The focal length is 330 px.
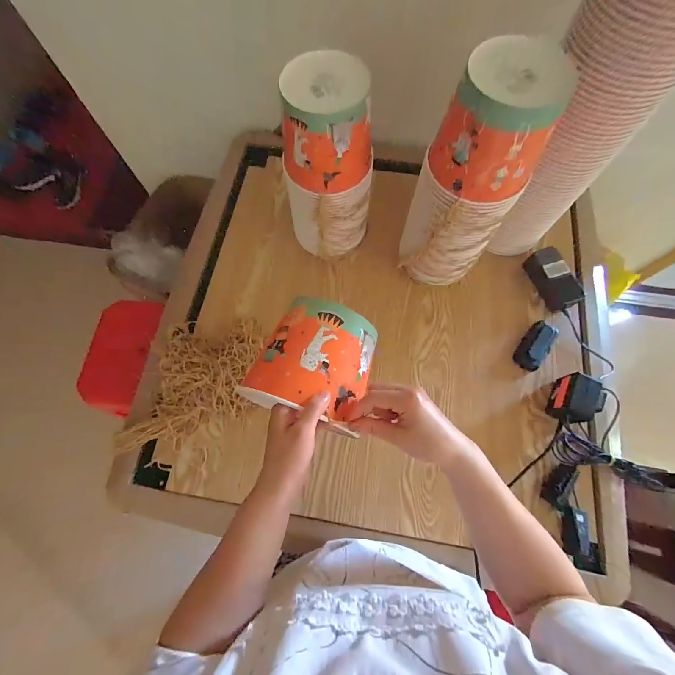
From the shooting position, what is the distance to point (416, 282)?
720 mm

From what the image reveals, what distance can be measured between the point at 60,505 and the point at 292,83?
756 mm

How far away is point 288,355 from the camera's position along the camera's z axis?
1.221ft

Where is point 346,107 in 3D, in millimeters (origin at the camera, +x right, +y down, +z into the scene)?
(12, -315, 453)

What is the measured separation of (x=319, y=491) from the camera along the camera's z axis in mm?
592

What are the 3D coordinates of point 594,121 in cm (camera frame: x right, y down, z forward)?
(37.9, -31.9, 48.7)

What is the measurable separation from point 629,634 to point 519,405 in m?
0.398

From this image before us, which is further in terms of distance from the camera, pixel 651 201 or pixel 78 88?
pixel 651 201

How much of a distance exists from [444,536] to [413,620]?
0.323m

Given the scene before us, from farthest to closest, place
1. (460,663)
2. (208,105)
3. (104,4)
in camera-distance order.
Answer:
(208,105), (104,4), (460,663)

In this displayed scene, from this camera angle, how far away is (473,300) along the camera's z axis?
71.3cm

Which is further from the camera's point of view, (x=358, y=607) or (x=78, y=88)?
(x=78, y=88)

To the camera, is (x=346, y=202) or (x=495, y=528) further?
(x=346, y=202)

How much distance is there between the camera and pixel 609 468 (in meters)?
0.591

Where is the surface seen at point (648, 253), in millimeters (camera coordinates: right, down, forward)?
(1133, -306, 1202)

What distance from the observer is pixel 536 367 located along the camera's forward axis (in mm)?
654

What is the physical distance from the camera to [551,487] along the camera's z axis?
58.2 cm

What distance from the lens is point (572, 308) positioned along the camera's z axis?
0.689m

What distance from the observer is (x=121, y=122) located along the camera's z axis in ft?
2.156

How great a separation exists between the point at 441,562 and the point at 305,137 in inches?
27.89

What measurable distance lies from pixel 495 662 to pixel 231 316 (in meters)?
0.615

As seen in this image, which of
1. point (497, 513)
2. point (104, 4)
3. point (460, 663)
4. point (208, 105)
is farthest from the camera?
point (208, 105)

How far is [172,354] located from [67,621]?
449 millimetres
